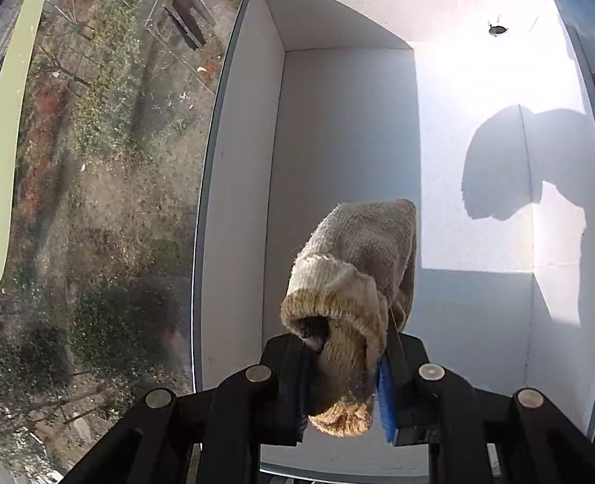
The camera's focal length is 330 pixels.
(1) In this image, which is closer: the point at 396,263 or the point at 446,339? Reply in plain English.
Solution: I'd say the point at 396,263.
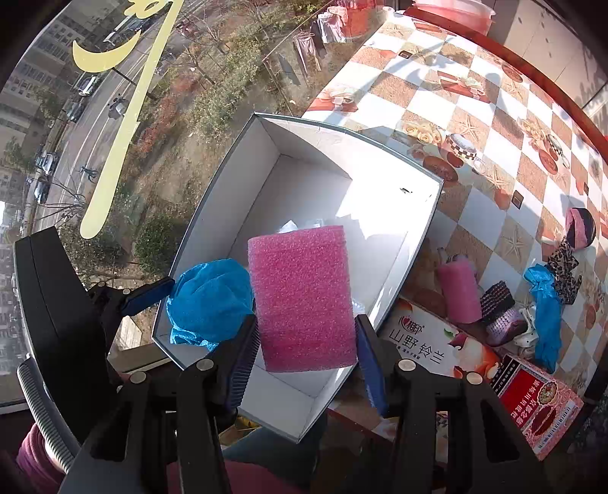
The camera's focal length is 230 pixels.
(2) In this image, which is closer: the point at 476,287 or the point at 273,377? Reply in plain English.
Solution: I'd say the point at 476,287.
